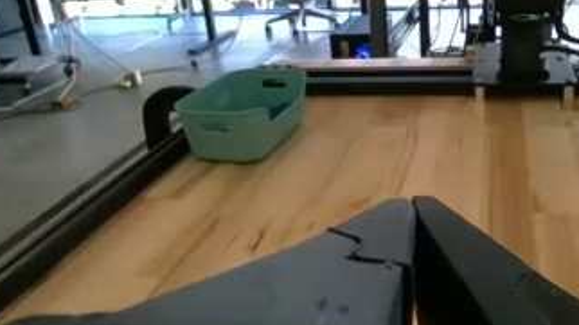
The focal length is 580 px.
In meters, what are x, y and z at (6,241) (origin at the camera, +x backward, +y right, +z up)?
(-2.386, -1.074, -0.298)

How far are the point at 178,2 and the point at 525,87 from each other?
4587mm

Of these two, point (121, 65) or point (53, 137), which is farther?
point (121, 65)

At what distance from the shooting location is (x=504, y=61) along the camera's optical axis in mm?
703

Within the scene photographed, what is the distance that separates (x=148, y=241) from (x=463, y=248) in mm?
438

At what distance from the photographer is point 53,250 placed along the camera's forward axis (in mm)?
481

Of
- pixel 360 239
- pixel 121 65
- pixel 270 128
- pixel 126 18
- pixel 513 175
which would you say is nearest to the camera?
pixel 360 239

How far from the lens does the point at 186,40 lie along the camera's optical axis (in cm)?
497.2

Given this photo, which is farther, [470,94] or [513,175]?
[470,94]

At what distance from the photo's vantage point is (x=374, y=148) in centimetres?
60.7

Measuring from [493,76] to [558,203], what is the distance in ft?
0.976

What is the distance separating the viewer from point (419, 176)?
53.8cm

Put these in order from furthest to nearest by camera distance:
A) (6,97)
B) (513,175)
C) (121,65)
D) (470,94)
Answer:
(121,65)
(6,97)
(470,94)
(513,175)

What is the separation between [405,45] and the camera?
3.133m

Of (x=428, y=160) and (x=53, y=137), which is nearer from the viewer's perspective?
(x=428, y=160)

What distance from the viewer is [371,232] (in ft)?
0.289

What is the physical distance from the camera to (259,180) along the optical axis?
1.877 feet

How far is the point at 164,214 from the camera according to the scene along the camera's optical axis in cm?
53.3

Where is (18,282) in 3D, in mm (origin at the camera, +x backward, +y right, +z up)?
(-448, -192, -86)

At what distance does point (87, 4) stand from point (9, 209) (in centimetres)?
290.1

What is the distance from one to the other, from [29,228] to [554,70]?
2.251 meters

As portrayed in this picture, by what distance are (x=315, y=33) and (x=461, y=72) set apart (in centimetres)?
396.0

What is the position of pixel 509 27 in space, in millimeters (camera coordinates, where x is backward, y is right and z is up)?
(-687, 273, 167)
